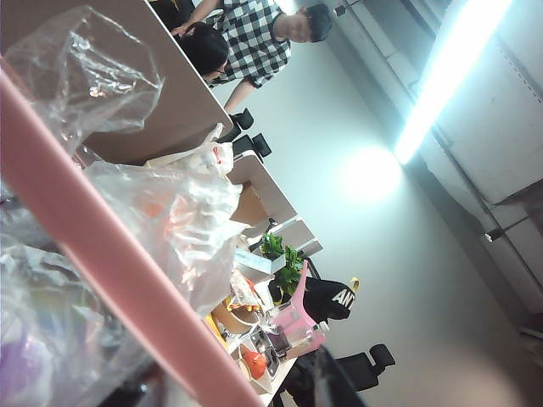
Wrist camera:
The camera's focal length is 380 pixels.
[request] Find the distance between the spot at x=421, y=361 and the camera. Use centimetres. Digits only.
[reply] 474.3
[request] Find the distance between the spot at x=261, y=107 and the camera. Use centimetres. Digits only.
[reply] 529.5
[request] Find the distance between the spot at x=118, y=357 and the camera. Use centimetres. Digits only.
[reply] 14.4
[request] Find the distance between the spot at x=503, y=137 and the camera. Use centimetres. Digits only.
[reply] 312.7
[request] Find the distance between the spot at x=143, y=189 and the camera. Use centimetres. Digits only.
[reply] 19.4
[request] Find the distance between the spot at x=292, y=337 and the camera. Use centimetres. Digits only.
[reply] 139.7
